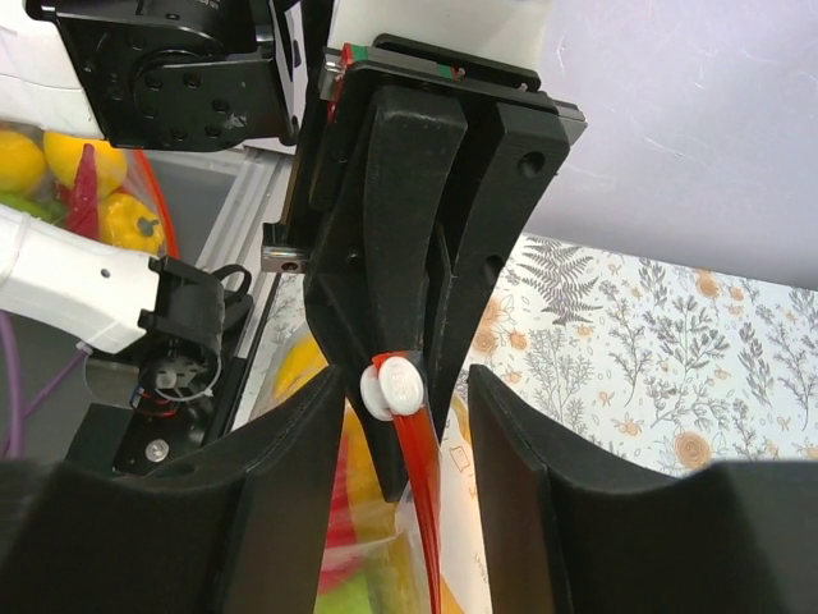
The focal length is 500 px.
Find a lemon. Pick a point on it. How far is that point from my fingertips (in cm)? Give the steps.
Where the fingertips would meet: pixel (404, 377), depth: about 14.9 cm
Lemon: pixel (21, 156), depth: about 46.4 cm
Ahead = object depth - fingertip depth = 46.4 - 14.9 = 31.5 cm
Right of the fingertips: about -36.2 cm
Down from the fingertips: about -16.5 cm
Straight-line distance = sqrt(ahead^2 + right^2 + down^2) = sqrt(31.5^2 + (-36.2)^2 + (-16.5)^2) = 50.7 cm
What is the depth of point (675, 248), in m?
0.664
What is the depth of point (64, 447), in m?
0.447
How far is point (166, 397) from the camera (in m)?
0.439
